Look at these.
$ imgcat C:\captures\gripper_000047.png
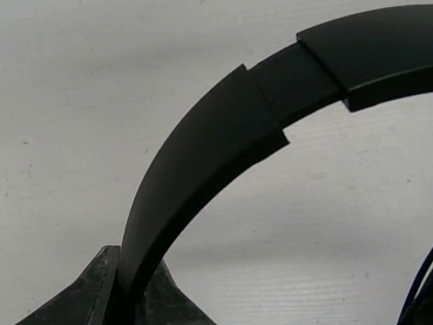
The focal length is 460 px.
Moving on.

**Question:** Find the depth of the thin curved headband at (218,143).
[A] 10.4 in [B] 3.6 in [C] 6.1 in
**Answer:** [B] 3.6 in

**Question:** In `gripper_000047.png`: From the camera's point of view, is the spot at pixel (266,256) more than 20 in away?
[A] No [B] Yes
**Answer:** [A] No

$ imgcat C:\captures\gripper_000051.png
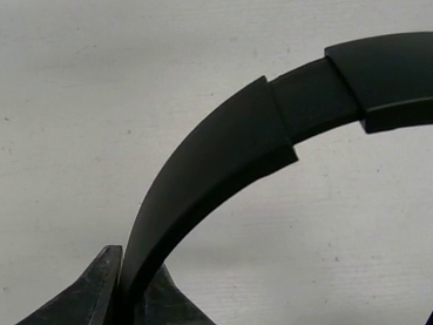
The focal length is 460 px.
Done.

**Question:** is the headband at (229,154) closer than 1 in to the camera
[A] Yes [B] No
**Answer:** [B] No

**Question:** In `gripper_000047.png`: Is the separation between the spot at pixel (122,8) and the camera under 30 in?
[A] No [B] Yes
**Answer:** [B] Yes

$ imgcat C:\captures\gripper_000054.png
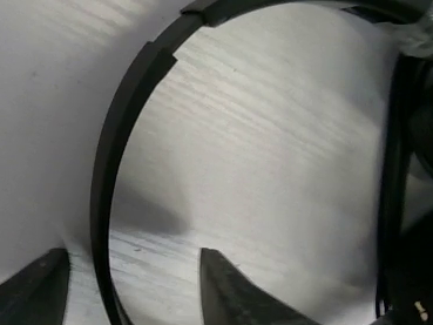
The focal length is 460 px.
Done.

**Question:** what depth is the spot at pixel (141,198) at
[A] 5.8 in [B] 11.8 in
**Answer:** [A] 5.8 in

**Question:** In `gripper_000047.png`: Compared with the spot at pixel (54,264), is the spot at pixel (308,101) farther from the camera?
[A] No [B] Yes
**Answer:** [A] No

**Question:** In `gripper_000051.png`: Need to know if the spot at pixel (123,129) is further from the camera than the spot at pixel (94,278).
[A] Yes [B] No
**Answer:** [A] Yes

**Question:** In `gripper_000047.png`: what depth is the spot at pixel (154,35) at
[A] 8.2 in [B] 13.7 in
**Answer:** [B] 13.7 in

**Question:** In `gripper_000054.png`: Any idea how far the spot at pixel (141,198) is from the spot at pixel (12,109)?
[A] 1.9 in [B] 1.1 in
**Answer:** [A] 1.9 in

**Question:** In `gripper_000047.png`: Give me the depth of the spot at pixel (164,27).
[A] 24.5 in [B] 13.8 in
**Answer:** [B] 13.8 in

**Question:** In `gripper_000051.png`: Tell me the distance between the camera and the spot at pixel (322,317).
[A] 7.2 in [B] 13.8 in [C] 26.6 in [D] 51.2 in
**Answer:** [B] 13.8 in

